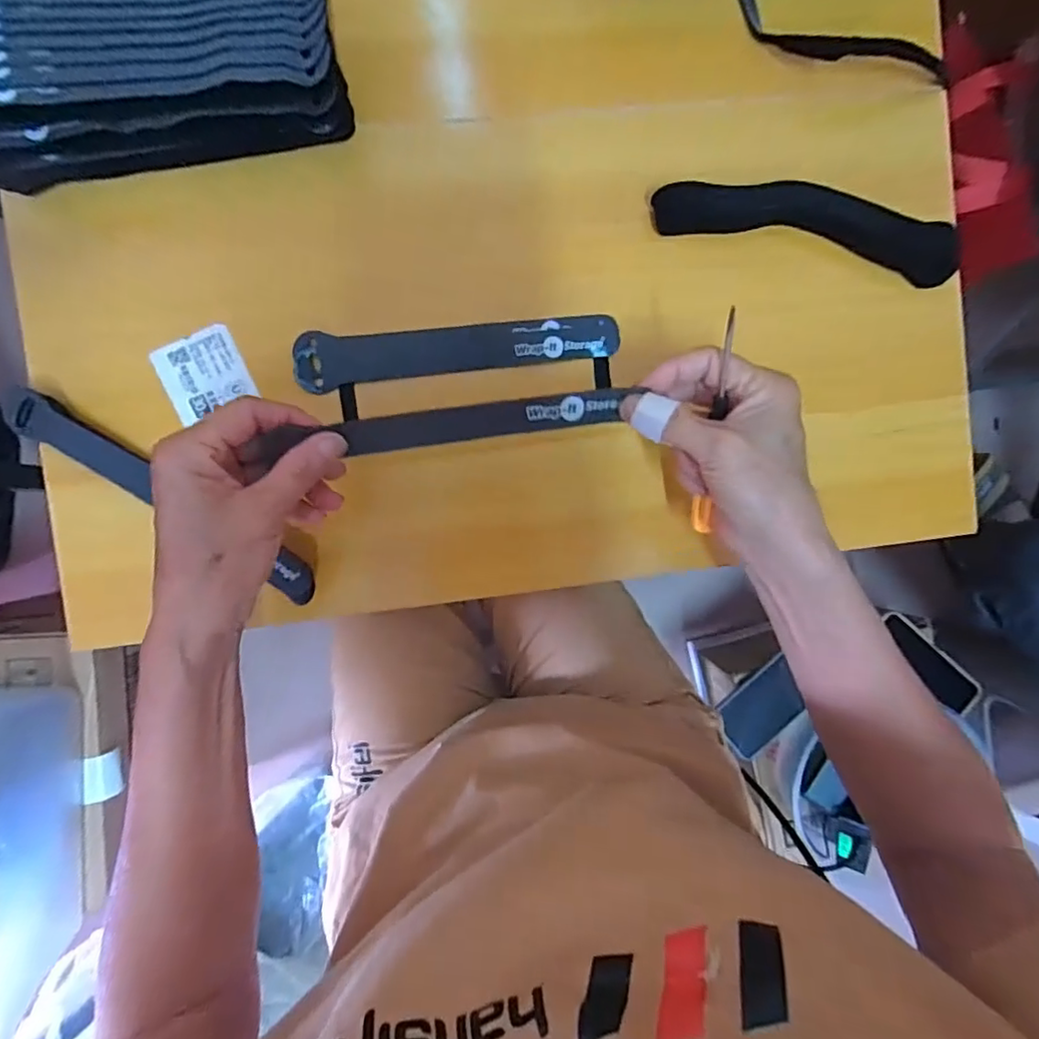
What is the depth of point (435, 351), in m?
0.359
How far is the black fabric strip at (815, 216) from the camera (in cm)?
36.4
